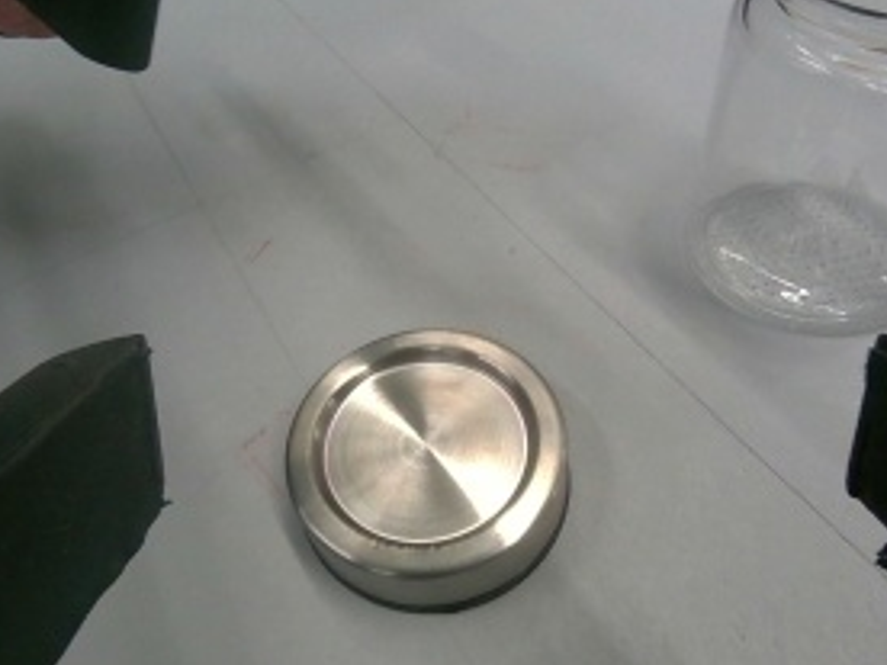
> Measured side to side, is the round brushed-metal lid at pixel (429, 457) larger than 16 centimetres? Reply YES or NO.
NO
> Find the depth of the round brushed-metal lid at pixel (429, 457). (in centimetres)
17.3 centimetres
